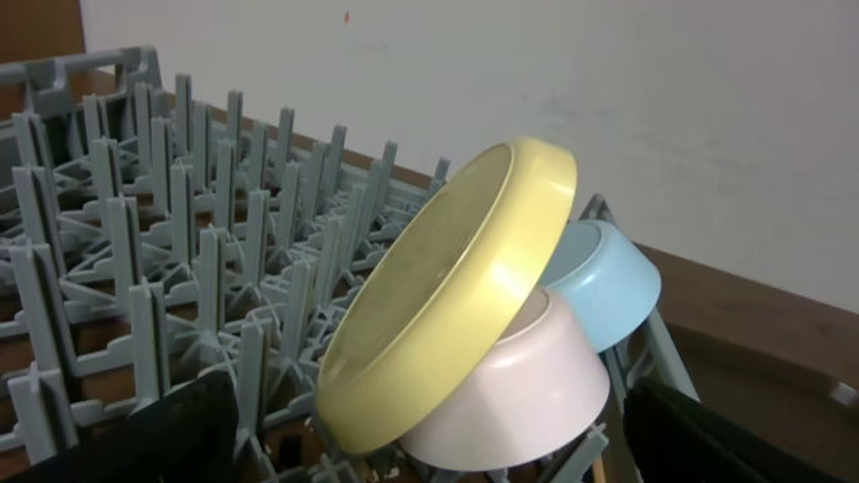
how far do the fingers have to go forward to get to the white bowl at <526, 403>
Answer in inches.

2.7 inches

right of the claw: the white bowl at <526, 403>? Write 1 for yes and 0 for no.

1

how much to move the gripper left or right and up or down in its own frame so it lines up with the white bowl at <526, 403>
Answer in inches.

1.6 inches to the right and 2.9 inches down

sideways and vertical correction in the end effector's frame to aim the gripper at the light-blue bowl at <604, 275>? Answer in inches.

4.2 inches to the right and 2.6 inches down

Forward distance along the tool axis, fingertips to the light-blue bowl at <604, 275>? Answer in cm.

16.4 centimetres

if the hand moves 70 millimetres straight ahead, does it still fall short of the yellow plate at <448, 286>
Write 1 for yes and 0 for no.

0

